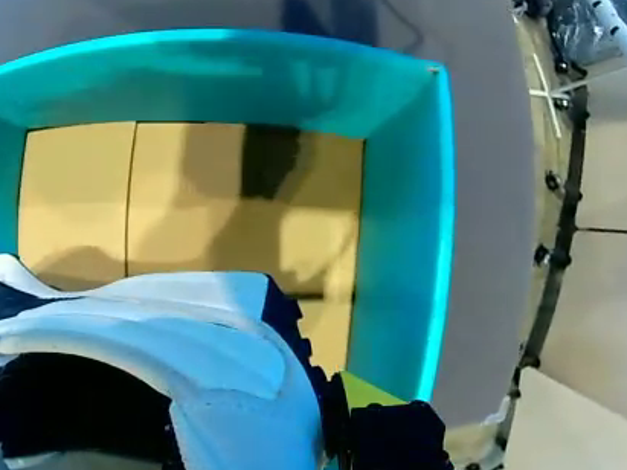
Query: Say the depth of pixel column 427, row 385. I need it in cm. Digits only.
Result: 15.9
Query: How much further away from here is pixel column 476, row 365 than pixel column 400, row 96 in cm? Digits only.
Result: 13.4
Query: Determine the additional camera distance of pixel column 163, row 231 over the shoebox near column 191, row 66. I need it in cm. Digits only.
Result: 9.8
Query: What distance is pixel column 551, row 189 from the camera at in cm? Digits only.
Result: 126.6
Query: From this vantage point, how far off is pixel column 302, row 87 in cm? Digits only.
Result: 19.5
